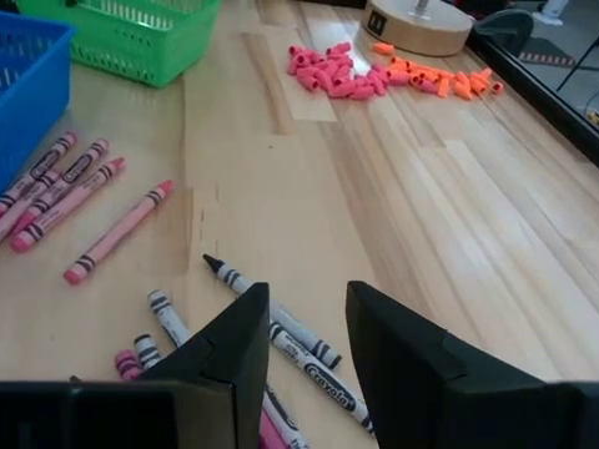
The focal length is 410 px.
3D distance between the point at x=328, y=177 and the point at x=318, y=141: 5 centimeters
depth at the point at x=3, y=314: 18 centimeters
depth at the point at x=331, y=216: 28 centimeters
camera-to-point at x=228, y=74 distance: 39 centimeters
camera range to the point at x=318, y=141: 34 centimeters
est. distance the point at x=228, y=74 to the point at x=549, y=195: 31 centimeters
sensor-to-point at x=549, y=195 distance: 35 centimeters
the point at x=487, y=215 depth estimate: 31 centimeters
